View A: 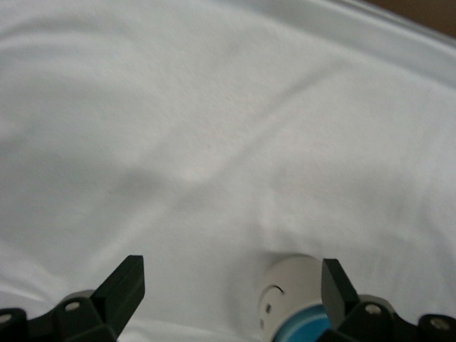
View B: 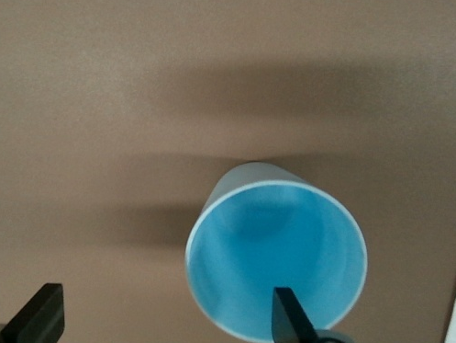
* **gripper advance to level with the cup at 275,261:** 5 centimetres
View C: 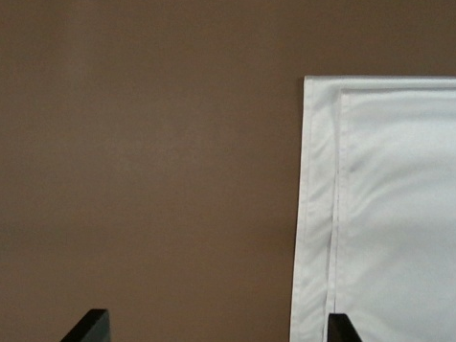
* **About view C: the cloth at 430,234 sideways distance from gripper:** 24 centimetres right
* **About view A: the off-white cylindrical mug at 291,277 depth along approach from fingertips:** 9 centimetres
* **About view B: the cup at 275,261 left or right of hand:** Right
